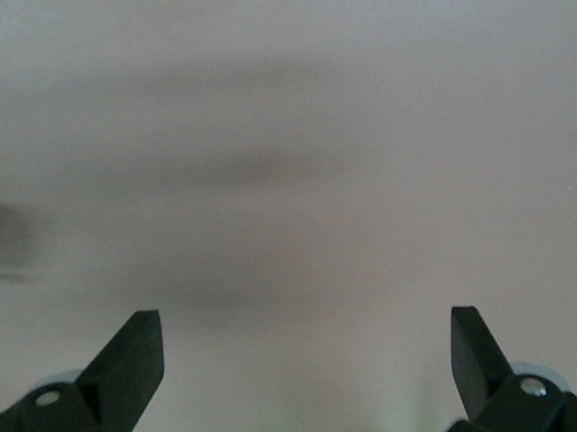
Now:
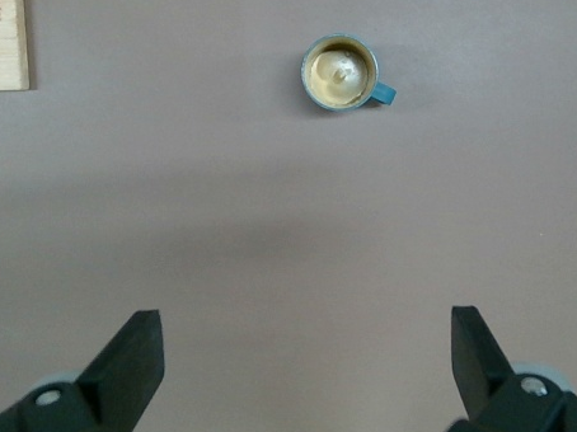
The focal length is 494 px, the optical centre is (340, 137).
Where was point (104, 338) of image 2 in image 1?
[93, 301]
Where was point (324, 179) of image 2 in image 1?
[327, 129]
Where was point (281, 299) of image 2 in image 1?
[281, 259]
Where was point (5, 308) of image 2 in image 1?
out of view
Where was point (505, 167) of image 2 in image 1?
[534, 113]
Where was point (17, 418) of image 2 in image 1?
on the gripper
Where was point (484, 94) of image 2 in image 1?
[514, 28]
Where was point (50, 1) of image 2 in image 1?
out of view
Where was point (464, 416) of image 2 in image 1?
on the gripper
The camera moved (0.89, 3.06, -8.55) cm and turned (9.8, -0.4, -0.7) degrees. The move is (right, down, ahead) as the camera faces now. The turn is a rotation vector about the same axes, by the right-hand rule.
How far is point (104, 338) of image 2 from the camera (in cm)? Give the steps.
In image 1: (93, 301)
Lens distortion: small
Without the rotation = (93, 301) rotated by (-9.8, 0.4, 0.7) degrees = (76, 397)
Parallax in y = 397 - 338 = 59 px
Pixels from centre = 397 - 137 = 260 px
Depth = (focal length * move down - pixels from centre * move ahead) / parallax = (494 * 3.06 - 260 * (-8.55)) / 59 = (1511.64 - (-2223)) / 59 = 3734.64 / 59 = 63.3 cm
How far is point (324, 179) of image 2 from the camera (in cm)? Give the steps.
In image 1: (327, 129)
Lens distortion: small
Without the rotation = (327, 129) rotated by (-9.8, 0.4, 0.7) degrees = (330, 214)
Parallax in y = 214 - 179 = 35 px
Pixels from centre = 214 - 137 = 77 px
Depth = (focal length * move down - pixels from centre * move ahead) / parallax = (494 * 3.06 - 77 * (-8.55)) / 35 = (1511.64 - (-658.35)) / 35 = 2169.99 / 35 = 62.0 cm
